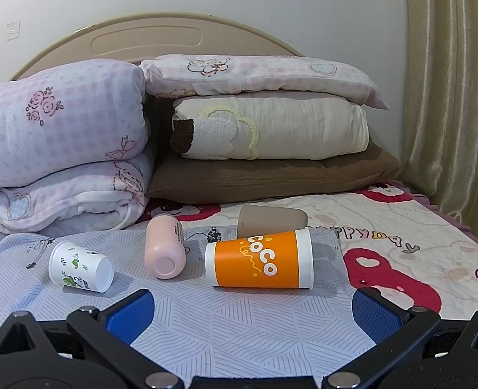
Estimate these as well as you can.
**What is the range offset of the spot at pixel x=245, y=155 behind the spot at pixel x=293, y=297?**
Approximately 333 mm.

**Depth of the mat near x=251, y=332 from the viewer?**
Approximately 325 mm.

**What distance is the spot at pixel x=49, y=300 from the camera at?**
Approximately 363 mm.

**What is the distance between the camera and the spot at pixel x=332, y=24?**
Approximately 1109 mm.

